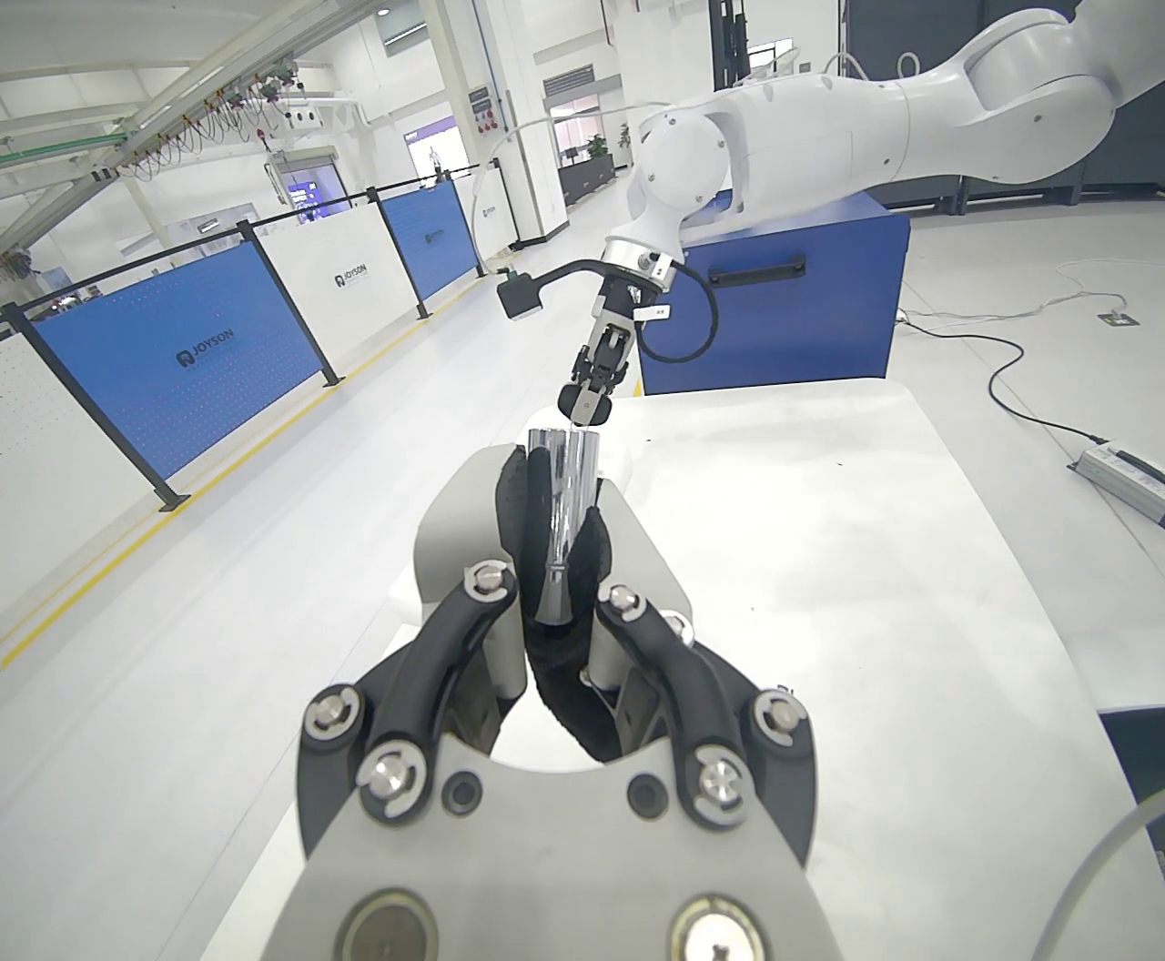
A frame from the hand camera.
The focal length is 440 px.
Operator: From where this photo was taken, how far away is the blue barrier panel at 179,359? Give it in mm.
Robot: 2450
